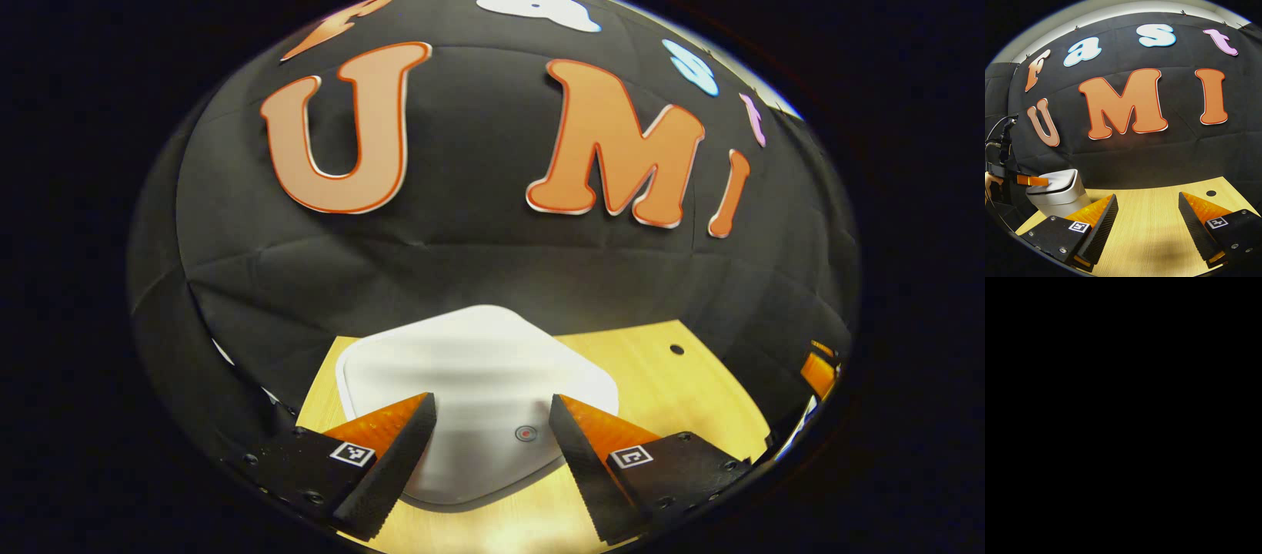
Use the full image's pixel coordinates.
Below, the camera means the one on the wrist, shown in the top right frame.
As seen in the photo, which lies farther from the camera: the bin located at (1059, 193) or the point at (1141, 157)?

The point at (1141, 157) is farther.

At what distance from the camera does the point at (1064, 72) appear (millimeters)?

437 mm from the camera.

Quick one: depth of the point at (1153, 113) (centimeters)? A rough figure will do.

Estimated at 42 cm.

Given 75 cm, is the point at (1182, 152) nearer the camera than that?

Yes

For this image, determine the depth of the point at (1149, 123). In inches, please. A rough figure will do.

The depth is 17 in.

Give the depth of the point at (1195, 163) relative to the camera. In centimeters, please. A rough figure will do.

I'd estimate 44 cm.

